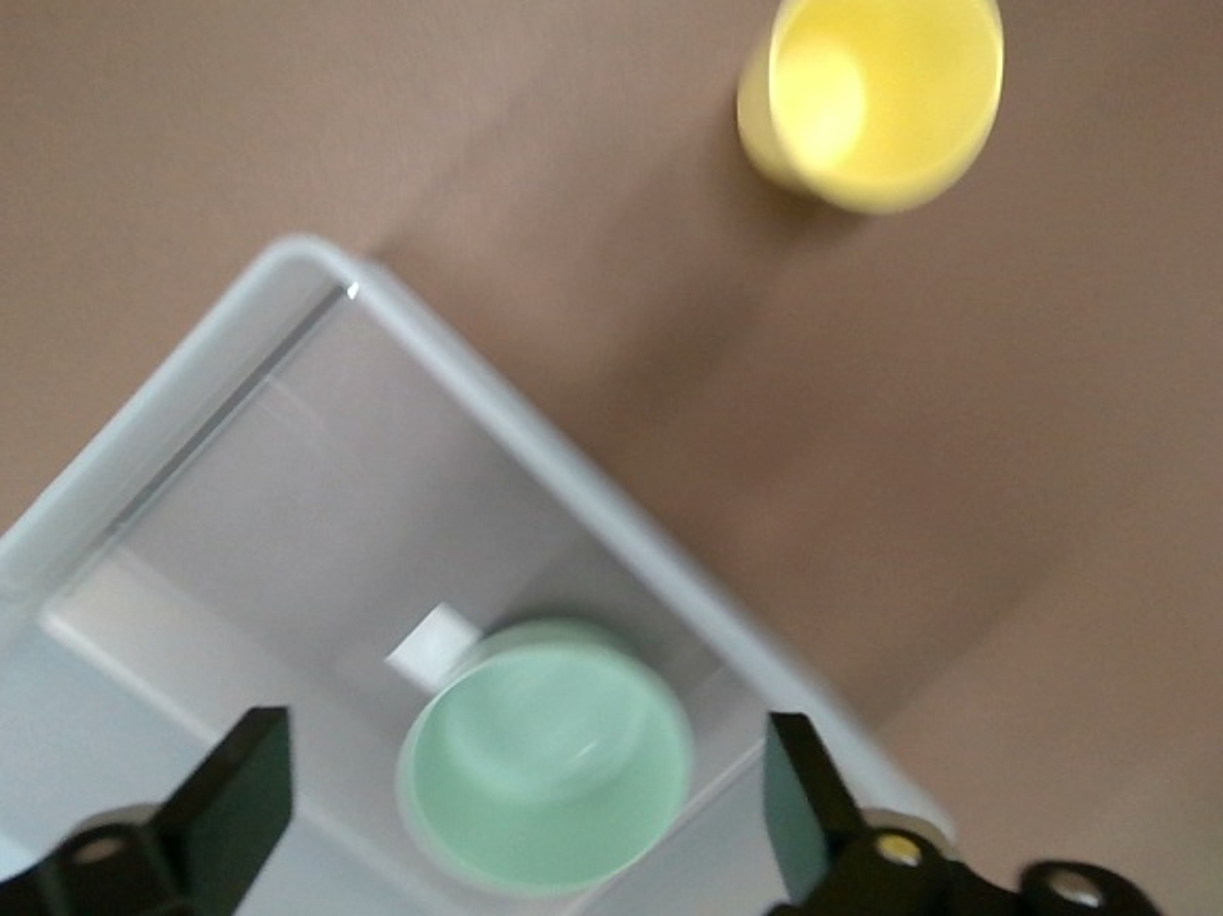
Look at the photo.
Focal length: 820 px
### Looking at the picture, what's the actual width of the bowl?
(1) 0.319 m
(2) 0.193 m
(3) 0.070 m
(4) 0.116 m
4

